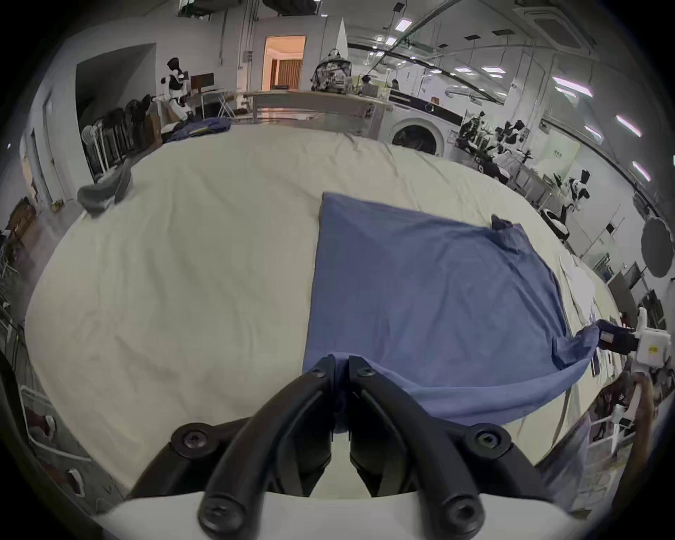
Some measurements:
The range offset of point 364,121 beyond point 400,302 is 871mm.
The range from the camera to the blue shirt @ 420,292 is 271mm.
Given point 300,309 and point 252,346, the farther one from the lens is point 300,309.
